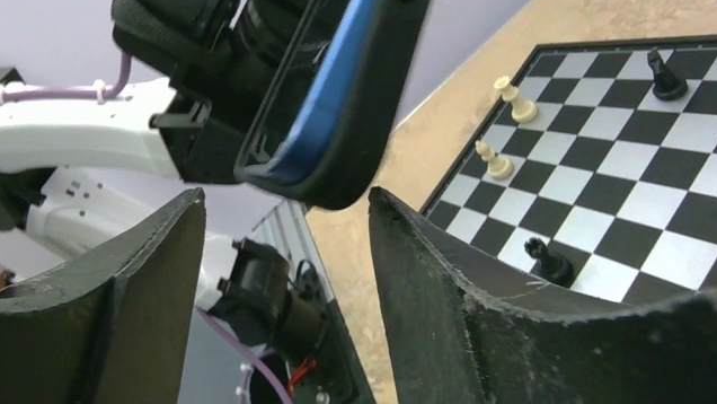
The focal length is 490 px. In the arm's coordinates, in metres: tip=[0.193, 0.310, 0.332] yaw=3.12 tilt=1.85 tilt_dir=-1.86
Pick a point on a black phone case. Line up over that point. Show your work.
Black phone case: at (370, 105)
Where the gripper would land: below the image
Error right in the image ≈ 0.049 m
Error up in the image ≈ -0.035 m, after correcting for the viewing angle (in raw pixels, the point is above the landing spot)
Image right, in the arm's axes = (cos(yaw), sin(yaw)) = (cos(3.12), sin(3.12)) = (-1.000, 0.022)
Image up, in the arm's axes = (-sin(yaw), cos(yaw)) = (-0.022, -1.000)
Move = error right × image right + error up × image up = 0.049 × (-1.000, 0.022) + (-0.035) × (-0.022, -1.000) = (-0.048, 0.036) m
New position = tip + move = (0.193, 0.310) + (-0.048, 0.036) = (0.145, 0.346) m
Length of the move = √((-0.048)² + 0.036²) = 0.060 m
Lined up to begin with (within 0.02 m)? 0.060 ≥ 0.02, so no
